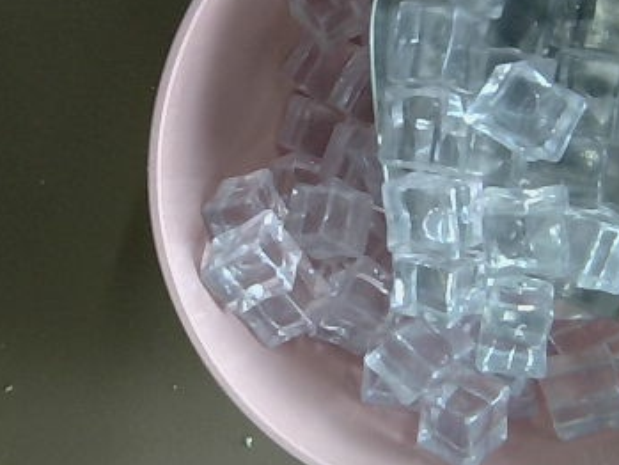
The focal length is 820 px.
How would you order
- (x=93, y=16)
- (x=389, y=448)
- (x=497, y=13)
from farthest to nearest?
(x=93, y=16)
(x=389, y=448)
(x=497, y=13)

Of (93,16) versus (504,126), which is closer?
(504,126)

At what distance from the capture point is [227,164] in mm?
289

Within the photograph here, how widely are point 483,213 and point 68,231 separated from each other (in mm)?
166

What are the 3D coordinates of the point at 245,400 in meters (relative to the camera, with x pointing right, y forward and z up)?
(-0.019, 0.241, -0.049)

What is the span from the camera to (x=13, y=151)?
0.317m

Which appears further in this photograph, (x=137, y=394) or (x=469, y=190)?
(x=137, y=394)

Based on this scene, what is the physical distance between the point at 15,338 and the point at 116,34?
0.128 metres

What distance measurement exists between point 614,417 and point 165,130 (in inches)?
6.66

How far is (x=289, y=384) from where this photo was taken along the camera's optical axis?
0.898 ft

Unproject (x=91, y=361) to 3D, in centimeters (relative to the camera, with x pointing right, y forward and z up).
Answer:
(-8.8, 33.2, -5.2)

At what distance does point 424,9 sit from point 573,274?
0.091m

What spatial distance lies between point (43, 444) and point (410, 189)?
0.192 meters

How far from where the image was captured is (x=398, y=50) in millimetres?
242

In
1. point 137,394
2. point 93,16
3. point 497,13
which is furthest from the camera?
point 137,394

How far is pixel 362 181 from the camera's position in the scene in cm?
27.6

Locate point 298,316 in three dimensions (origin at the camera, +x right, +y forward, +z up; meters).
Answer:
(-0.004, 0.276, -0.028)

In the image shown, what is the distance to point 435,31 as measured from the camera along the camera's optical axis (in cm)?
24.1

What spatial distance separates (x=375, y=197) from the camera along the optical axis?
0.274 meters

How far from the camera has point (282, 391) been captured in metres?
0.266

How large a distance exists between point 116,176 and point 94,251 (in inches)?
1.23

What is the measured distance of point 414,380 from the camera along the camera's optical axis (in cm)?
26.9
